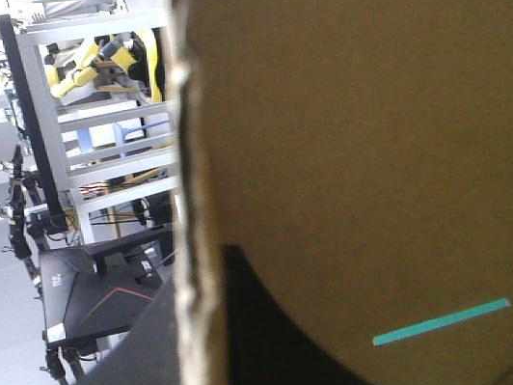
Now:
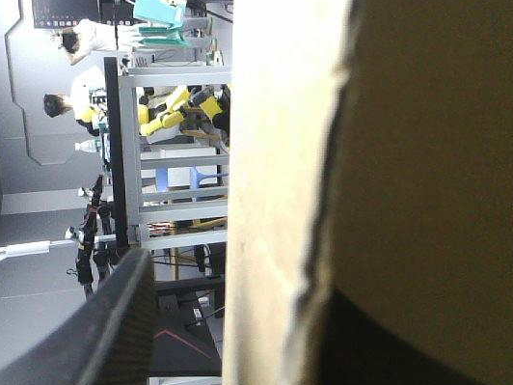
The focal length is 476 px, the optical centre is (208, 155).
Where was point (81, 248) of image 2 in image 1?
[12, 223]
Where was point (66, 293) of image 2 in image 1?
[4, 272]
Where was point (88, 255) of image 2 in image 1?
[21, 229]
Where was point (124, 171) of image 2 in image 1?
[43, 137]
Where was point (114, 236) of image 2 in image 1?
[45, 206]
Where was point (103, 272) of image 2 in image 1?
[41, 243]
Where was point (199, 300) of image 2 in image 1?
[145, 252]
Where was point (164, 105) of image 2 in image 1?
[73, 62]
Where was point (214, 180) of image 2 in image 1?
[140, 133]
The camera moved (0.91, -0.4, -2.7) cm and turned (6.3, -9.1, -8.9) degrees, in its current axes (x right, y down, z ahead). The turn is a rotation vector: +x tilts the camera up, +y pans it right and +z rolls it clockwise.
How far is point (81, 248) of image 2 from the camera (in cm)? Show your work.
Same point in image 1: (12, 223)
Lens distortion: small
Corrected for the turn = (12, 223) rotated by (-6.3, 9.1, 8.9) degrees = (81, 248)
Parallax in x = 81 - 81 = 0 px, too small to triangulate
Estimated depth ≈ 180.2 cm
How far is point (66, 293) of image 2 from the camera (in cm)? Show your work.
Same point in image 1: (4, 272)
Lens distortion: small
Corrected for the turn = (4, 272) rotated by (-6.3, 9.1, 8.9) degrees = (65, 294)
Parallax in x = 65 - 66 = -1 px, too small to triangulate
Estimated depth ≈ 383.5 cm
